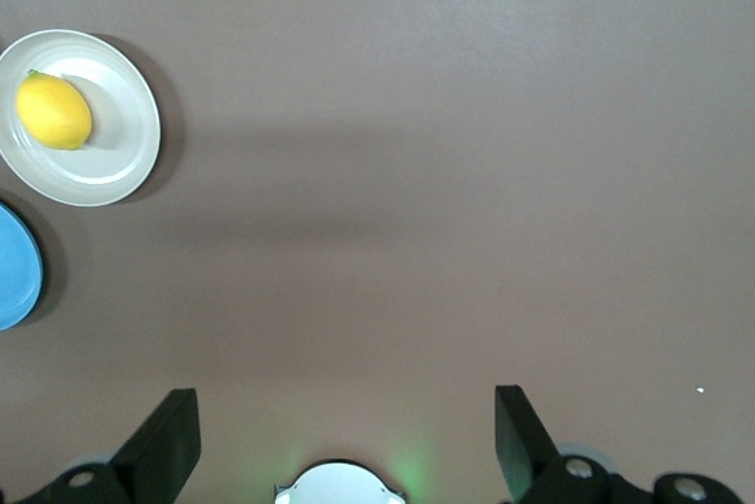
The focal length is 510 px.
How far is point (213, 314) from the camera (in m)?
0.653
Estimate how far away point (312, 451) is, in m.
0.707
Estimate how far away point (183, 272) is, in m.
0.638
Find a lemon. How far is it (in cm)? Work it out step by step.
Position in the image: (52, 109)
Endpoints: (35, 139), (71, 85)
Size in the image = √((71 − 35)² + (139 − 85)²) = 65 px
Real size ≈ 6.9 cm
Depth = focal length × real size / size in the image = 510 × 6.9 / 65 = 54.1 cm
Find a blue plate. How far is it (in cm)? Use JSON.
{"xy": [0, 252], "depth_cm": 63.0}
